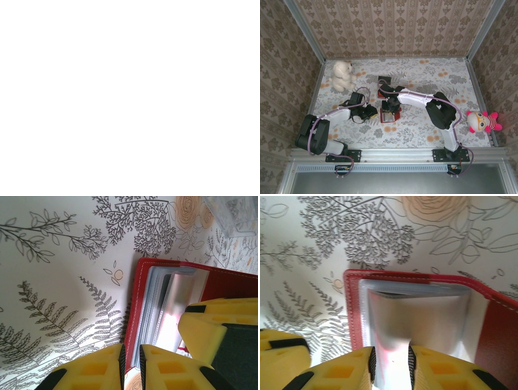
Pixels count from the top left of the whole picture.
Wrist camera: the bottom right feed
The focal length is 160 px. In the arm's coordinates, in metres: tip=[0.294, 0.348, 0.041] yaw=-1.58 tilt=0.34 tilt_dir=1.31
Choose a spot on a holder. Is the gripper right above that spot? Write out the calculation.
Holder: at (352, 309)
Where the gripper would land: (397, 340)
Gap right in the image ≈ -0.041 m
Gap up in the image ≈ 0.012 m
Image right, in the arm's axes = (cos(yaw), sin(yaw)) = (cos(-1.58), sin(-1.58)) = (-0.009, -1.000)
Image up, in the arm's axes = (-sin(yaw), cos(yaw)) = (1.000, -0.009)
Move = gap right · image right + gap up · image up = -0.041 · (-0.009, -1.000) + 0.012 · (1.000, -0.009) = (0.012, 0.041) m
New position = tip + move = (0.294, 0.348) + (0.012, 0.041) = (0.306, 0.389) m
Distance to move = √(0.012² + 0.041²) = 0.043 m
Lined up (within 0.02 m)? 0.043 ≥ 0.02, so no
